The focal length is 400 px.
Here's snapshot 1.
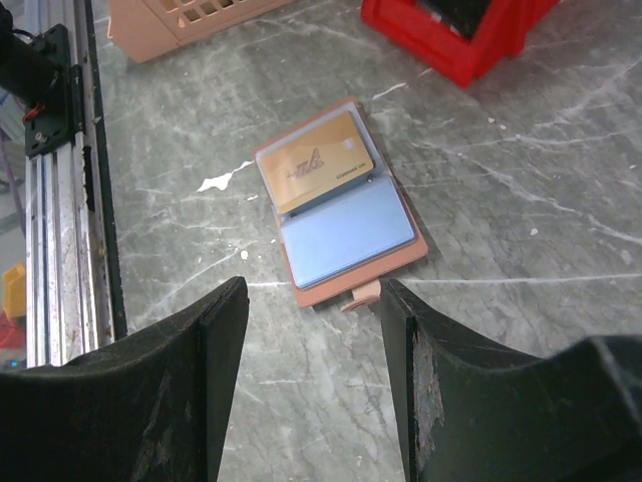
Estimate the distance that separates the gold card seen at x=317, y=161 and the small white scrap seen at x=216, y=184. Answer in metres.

0.112

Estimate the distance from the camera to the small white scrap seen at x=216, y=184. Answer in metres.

0.375

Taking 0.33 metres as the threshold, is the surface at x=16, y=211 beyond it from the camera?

Yes.

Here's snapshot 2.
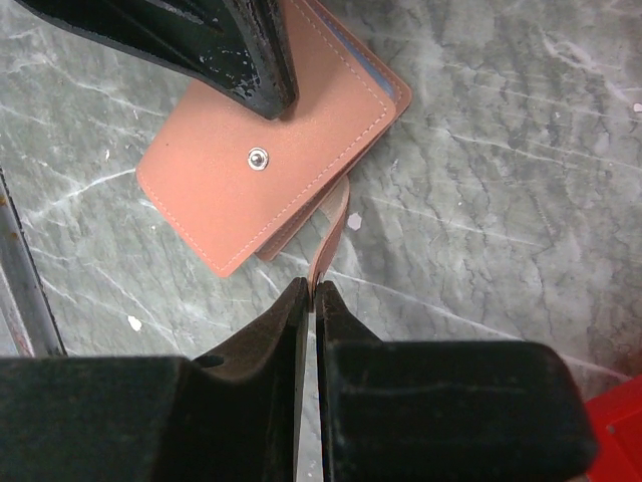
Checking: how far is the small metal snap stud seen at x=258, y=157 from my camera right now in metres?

0.154

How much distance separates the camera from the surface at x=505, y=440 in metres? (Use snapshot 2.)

0.030

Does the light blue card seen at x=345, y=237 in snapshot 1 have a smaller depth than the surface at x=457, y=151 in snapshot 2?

No.

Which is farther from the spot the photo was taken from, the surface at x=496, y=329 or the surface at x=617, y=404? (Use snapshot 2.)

surface at x=496, y=329

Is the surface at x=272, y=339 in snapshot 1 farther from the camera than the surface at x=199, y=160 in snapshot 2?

Yes.

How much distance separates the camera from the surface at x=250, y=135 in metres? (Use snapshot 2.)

0.152

